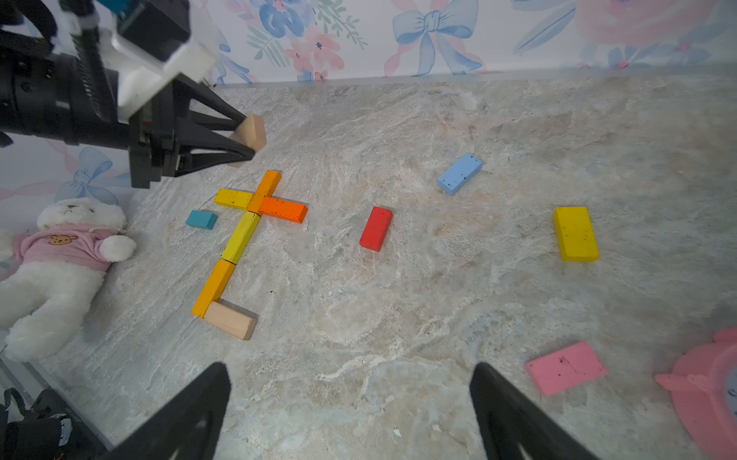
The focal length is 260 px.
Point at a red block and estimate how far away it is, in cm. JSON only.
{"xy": [380, 219], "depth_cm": 38.7}
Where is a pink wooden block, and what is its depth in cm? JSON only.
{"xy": [572, 366], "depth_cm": 25.7}
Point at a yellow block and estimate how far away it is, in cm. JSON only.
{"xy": [577, 240], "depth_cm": 30.1}
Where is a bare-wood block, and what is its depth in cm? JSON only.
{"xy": [236, 323], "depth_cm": 38.4}
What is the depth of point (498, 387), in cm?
7.8
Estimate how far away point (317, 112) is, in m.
0.560
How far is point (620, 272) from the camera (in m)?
0.290
